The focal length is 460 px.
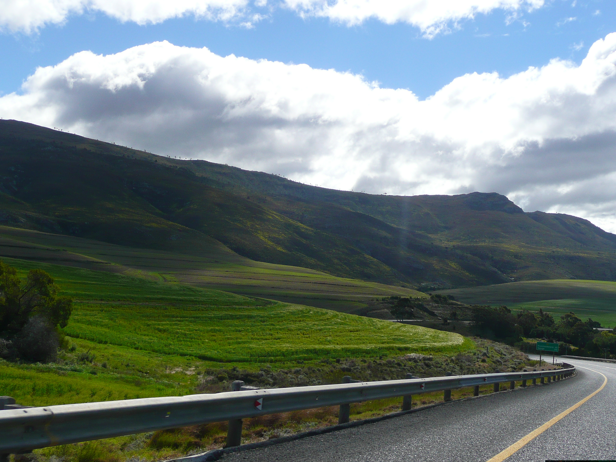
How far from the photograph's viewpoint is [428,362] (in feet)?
107

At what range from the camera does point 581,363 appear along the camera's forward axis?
60.1m

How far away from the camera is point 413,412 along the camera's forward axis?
1011 centimetres

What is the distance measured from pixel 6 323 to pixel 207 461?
26.7 metres

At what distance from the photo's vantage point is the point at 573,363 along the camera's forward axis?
6042 cm

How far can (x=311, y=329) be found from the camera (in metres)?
52.5

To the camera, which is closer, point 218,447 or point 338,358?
point 218,447

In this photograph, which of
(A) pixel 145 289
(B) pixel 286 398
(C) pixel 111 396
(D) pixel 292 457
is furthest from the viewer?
(A) pixel 145 289

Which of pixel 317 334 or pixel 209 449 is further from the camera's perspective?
pixel 317 334

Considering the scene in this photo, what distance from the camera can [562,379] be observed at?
27870 mm

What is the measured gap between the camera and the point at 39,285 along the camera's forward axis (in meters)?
28.5

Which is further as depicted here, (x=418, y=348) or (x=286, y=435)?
(x=418, y=348)

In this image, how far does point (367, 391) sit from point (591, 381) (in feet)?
68.4

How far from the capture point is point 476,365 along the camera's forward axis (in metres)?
31.5

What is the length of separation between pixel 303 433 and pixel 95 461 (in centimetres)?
315

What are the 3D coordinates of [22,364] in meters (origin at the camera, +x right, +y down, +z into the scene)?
(-13.19, 6.17, 21.09)

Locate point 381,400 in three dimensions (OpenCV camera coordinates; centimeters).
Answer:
(205, 473, 1285)

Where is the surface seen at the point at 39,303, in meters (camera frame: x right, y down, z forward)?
(-16.46, 4.47, 27.96)

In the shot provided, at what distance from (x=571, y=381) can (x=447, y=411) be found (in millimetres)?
17871

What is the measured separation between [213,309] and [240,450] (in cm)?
5448

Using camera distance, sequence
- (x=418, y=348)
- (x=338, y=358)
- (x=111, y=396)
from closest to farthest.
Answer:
(x=111, y=396)
(x=338, y=358)
(x=418, y=348)

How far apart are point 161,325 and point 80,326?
9671 millimetres

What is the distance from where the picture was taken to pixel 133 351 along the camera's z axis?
3175cm
